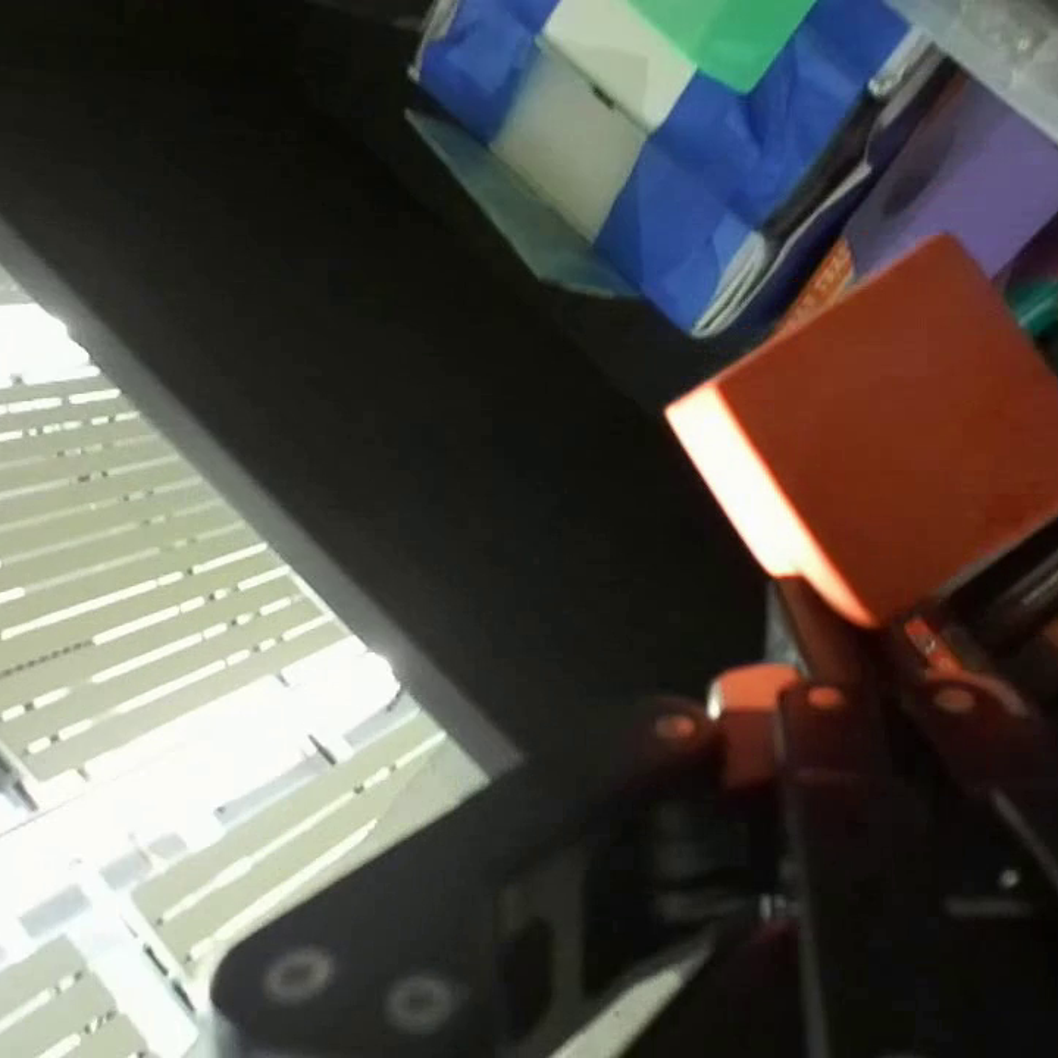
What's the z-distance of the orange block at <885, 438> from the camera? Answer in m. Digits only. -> 0.147
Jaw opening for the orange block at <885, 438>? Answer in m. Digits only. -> 0.049
